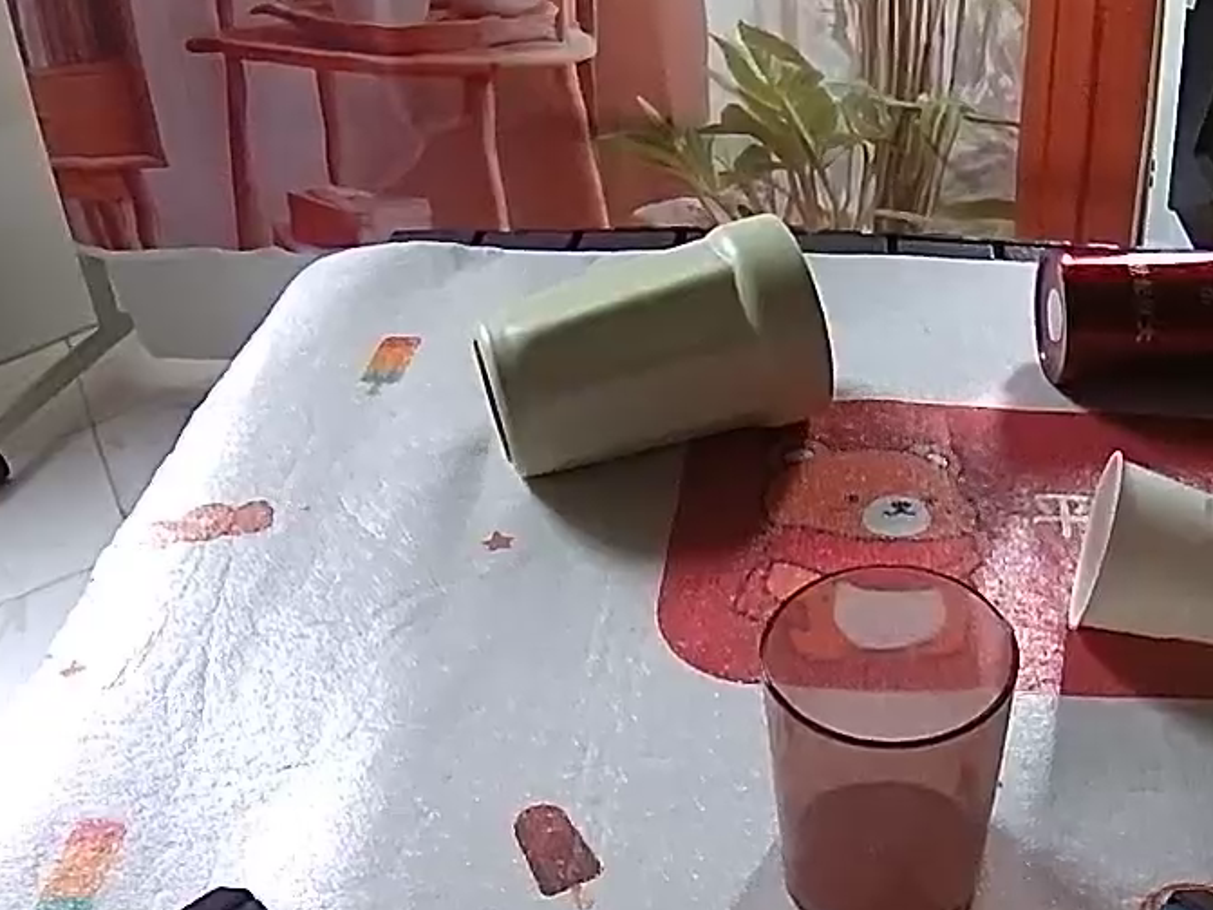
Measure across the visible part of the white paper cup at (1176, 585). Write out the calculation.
Physical size ≈ 5.4 cm
Opposite edges: (1164, 641), (1199, 489)
Apparent size = √((1199 - 1164)² + (641 - 489)²) = 156 px
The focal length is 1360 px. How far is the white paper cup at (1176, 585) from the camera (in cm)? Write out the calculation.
Depth = focal length × physical size / apparent size = 1360 × 5.4 / 156 = 47.1 cm
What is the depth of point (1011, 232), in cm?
111.9
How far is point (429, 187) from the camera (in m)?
1.296
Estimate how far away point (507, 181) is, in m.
1.265
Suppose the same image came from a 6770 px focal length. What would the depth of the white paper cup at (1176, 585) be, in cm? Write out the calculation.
Depth = focal length × physical size / apparent size = 6770 × 5.4 / 156 = 234.3 cm
